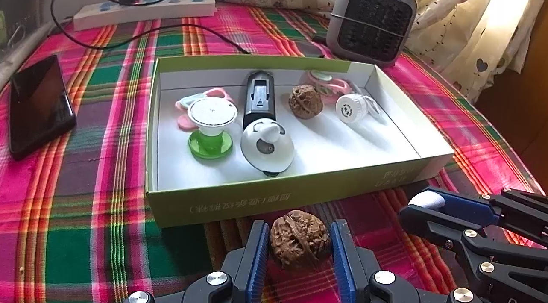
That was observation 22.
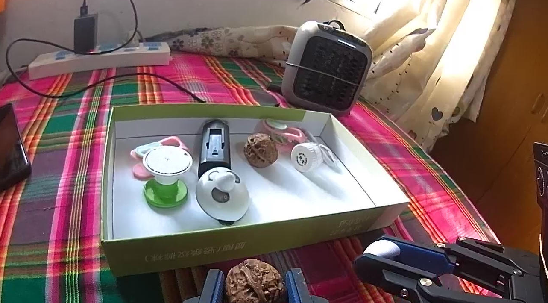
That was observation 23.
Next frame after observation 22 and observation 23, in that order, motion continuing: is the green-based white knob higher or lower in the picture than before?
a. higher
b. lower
b
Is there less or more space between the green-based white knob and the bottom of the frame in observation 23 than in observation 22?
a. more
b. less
b
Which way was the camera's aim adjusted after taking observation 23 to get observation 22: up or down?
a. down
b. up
a
